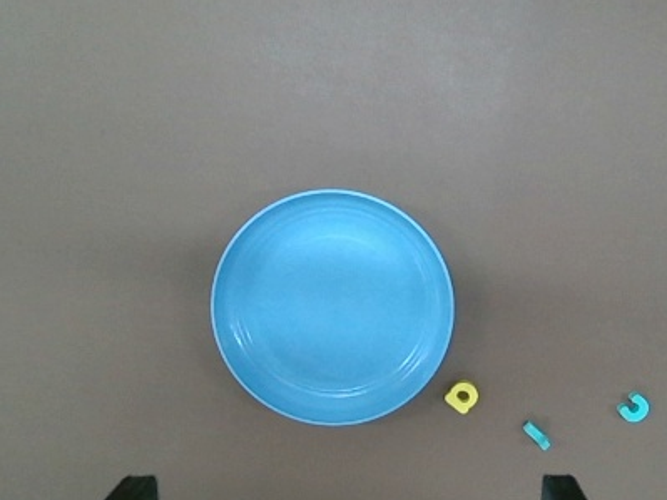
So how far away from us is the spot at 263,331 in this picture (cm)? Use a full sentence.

In camera coordinates, the spot at 263,331 has a depth of 55.8 centimeters.

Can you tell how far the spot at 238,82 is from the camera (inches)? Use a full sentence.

Looking through the camera, the spot at 238,82 is about 20.9 inches away.

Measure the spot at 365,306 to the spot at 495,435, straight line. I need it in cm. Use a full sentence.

The vector from the spot at 365,306 to the spot at 495,435 has a length of 16.5 centimeters.

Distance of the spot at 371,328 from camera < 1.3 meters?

yes

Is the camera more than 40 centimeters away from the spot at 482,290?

yes

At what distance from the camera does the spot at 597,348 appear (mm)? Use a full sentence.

From the viewpoint of this photo, the spot at 597,348 is 544 millimeters away.

